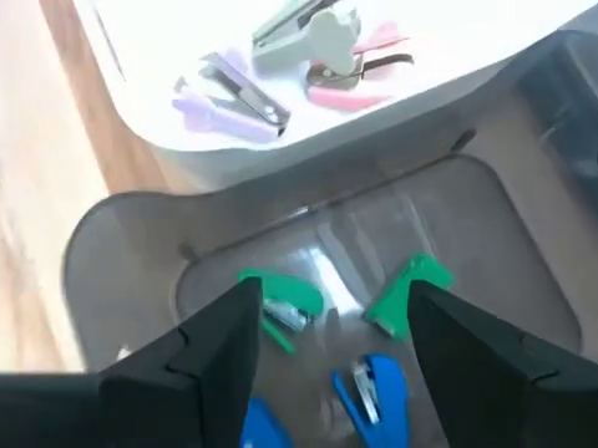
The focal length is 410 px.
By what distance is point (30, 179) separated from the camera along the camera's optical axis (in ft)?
0.65

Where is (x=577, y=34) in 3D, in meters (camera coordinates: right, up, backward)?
(0.160, 0.109, -0.231)

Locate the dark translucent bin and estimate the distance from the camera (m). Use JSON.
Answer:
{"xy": [136, 249], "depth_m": 0.193}

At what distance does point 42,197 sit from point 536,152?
9.97 inches

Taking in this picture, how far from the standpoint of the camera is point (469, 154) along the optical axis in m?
0.21

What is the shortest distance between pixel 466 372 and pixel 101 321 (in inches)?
6.43

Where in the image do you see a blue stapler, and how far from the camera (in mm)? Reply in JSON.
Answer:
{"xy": [376, 388], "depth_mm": 165}

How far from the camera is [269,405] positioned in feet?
0.59

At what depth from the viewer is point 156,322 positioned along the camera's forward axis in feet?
0.61

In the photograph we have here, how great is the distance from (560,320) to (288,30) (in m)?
0.19

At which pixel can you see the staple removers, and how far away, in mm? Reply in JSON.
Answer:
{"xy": [253, 100], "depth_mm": 198}

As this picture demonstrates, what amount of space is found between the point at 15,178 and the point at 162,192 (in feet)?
0.24

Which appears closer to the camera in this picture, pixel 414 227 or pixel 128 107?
pixel 128 107

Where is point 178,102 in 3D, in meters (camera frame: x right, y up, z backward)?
(-0.058, 0.059, -0.198)

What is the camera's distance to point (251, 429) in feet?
0.52

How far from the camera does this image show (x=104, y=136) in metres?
0.21

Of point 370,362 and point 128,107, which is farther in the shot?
point 370,362

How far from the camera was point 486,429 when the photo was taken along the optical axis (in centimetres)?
7.0

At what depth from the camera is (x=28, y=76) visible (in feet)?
0.70

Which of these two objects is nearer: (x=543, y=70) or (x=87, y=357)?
(x=87, y=357)
